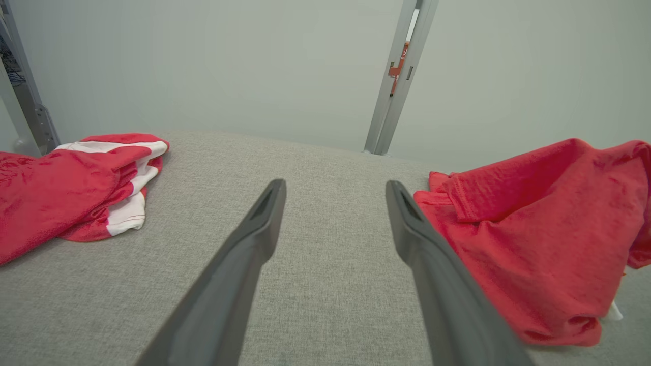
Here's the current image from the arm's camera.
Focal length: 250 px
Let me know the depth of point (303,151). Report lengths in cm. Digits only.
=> 41.9
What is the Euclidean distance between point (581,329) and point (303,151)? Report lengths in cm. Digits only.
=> 37.0
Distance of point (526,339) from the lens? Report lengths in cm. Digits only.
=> 18.4
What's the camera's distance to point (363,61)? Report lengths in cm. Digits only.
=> 63.9
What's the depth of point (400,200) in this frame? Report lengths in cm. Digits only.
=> 9.1
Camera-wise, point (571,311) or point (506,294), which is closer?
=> point (571,311)
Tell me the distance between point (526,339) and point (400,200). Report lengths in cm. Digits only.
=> 19.8
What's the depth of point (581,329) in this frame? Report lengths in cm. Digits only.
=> 17.6
